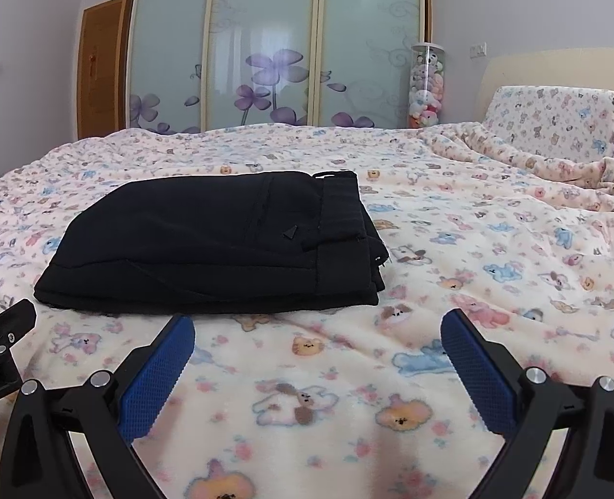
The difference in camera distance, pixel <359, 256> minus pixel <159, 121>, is -181cm.
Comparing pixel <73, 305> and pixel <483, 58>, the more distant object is pixel <483, 58>.
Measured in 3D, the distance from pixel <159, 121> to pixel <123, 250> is 233cm.
